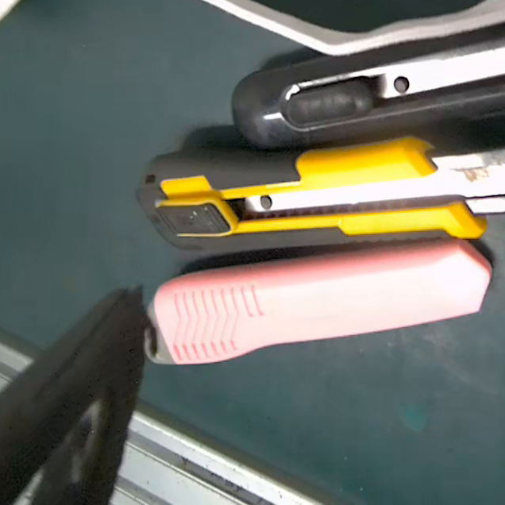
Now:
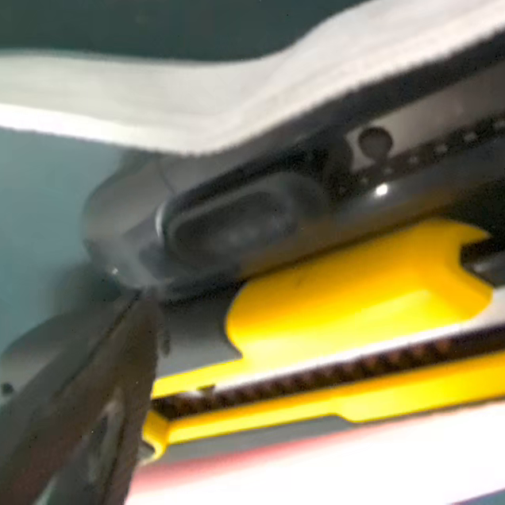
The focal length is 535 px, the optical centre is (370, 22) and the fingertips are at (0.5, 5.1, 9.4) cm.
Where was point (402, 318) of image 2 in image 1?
[387, 171]
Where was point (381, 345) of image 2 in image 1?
[370, 197]
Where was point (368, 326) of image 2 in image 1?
[371, 171]
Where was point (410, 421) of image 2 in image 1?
[375, 237]
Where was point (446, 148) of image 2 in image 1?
[433, 94]
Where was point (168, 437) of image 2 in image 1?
[238, 226]
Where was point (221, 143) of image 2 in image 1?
[340, 53]
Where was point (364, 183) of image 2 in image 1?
[390, 103]
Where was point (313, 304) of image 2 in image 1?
[346, 160]
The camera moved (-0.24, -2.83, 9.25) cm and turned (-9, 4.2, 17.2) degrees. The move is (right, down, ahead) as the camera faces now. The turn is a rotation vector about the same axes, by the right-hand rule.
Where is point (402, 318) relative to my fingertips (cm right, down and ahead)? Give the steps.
In image 1: (387, 171)
Lens distortion: small
Without the rotation = (387, 171) rotated by (9, -4.2, -17.2) degrees = (378, 79)
Parallax in y = 79 - 318 = -239 px
Pixels from centre = 79 - 22 = 57 px
Depth = (focal length * move down - pixels from centre * move ahead) / parallax = (535 * (-2.83) - 57 * 9.25) / (-239) = (-1514.05 - 527.25) / (-239) = -2041.3 / (-239) = 8.5 cm
Right of the camera ~ 0.5 cm
Down from the camera ~ 4.4 cm
From the fingertips = (right, down, depth) - fingertips = (0.5, 4.4, 8.5) - (0.5, 5.1, 9.4) = (0.0, -0.7, -0.9) cm
Between the fingers? maybe
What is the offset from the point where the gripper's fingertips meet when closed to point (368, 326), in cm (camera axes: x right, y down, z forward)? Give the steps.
In image 1: (371, 171)
Lens distortion: small
Without the rotation = (371, 171) rotated by (9, -4.2, -17.2) degrees = (363, 84)
Parallax in y = 84 - 326 = -242 px
Pixels from centre = 84 - 22 = 62 px
Depth = (focal length * move down - pixels from centre * move ahead) / parallax = (535 * (-2.83) - 62 * 9.25) / (-242) = (-1514.05 - 573.5) / (-242) = -2087.55 / (-242) = 8.6 cm
Right of the camera ~ 0.0 cm
Down from the camera ~ 4.6 cm
From the fingertips = (right, down, depth) - fingertips = (0.0, 4.6, 8.6) - (0.5, 5.1, 9.4) = (-0.5, -0.5, -0.8) cm
Between the fingers? yes
